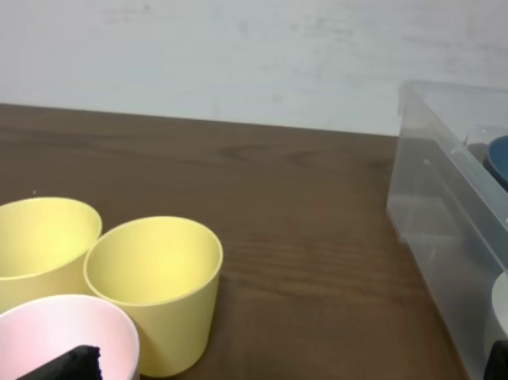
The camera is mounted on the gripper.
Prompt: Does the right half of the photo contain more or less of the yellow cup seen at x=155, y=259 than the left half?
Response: Less

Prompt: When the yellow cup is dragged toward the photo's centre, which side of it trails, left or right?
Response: Left

